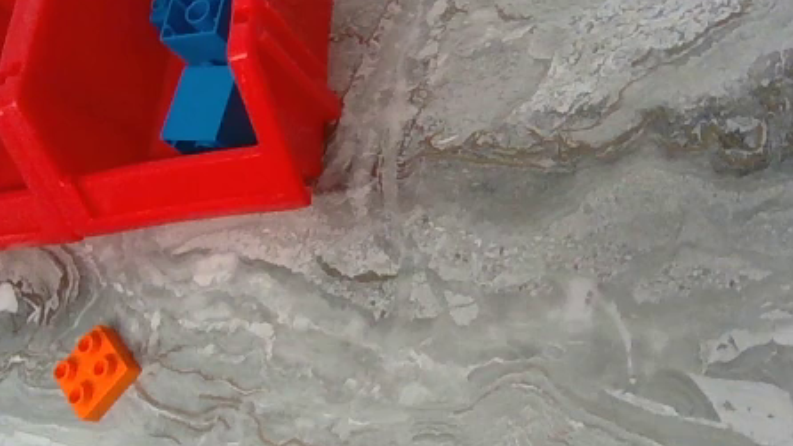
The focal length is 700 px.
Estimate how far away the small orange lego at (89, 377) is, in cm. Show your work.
True span ~ 3.4 cm
Endpoints: (69, 399), (124, 343)
Span in the image = sqrt((124 - 69)**2 + (399 - 343)**2) = 78 px
Depth = focal length * true span / span in the image = 700 * 3.4 / 78 = 30.5 cm
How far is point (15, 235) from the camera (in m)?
0.32
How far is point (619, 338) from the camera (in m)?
0.25
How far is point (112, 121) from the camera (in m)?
0.34
